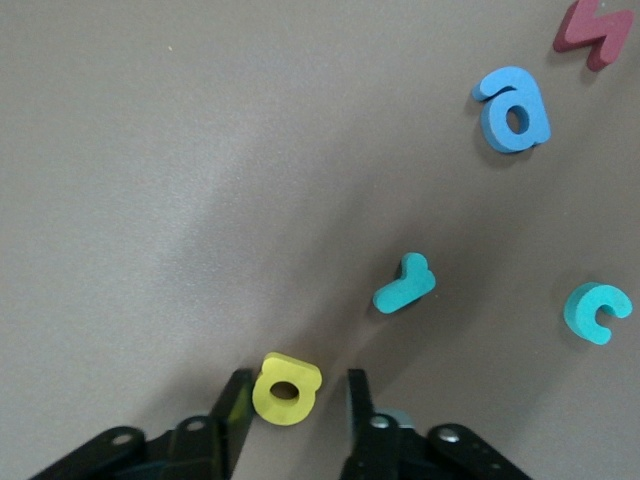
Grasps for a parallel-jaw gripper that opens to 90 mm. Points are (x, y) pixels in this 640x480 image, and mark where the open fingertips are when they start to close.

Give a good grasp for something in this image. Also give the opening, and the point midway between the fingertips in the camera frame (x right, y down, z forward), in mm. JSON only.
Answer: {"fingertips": [[456, 129], [557, 95]], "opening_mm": 46, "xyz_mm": [75, -54, 157]}

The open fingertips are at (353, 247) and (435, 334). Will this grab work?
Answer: Yes

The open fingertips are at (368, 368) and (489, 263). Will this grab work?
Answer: No

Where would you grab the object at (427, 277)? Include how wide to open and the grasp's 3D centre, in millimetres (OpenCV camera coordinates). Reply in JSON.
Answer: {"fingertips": [[373, 244], [428, 320]], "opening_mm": 39, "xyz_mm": [31, 15, 156]}

